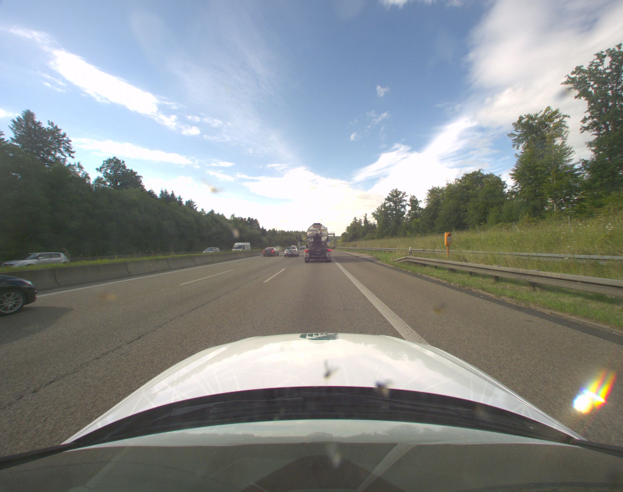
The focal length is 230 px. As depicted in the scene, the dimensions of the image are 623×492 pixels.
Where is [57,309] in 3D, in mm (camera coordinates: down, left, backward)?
(1665, 6746, -6082)

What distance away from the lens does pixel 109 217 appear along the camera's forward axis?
3527cm

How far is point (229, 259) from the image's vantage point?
27651 millimetres

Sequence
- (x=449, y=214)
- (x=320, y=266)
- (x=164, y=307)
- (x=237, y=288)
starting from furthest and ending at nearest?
(x=449, y=214) → (x=320, y=266) → (x=237, y=288) → (x=164, y=307)

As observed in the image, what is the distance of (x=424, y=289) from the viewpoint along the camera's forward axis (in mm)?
7641

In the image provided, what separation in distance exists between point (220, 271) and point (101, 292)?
6.76 metres

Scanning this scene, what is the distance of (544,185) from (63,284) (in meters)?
69.0

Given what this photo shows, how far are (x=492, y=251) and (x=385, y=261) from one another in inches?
315

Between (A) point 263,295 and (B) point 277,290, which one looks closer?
(A) point 263,295

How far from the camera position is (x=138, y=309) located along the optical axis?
5.92m

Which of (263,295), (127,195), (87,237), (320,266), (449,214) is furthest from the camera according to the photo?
(449,214)

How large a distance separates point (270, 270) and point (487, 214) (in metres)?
50.7

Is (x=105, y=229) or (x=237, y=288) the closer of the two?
(x=237, y=288)

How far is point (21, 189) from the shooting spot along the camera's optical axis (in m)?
28.5

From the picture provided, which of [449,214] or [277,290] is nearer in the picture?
[277,290]

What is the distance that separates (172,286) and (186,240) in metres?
53.7

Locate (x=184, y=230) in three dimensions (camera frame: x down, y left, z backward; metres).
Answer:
(-3.38, 30.70, -54.47)

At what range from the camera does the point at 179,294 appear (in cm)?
771

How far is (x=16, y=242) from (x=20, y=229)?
177cm

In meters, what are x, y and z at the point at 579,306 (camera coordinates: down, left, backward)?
(1.24, -5.37, -4.75)

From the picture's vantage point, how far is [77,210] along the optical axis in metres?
30.0

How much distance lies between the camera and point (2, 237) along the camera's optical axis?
2333 cm

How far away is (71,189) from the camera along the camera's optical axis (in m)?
31.3
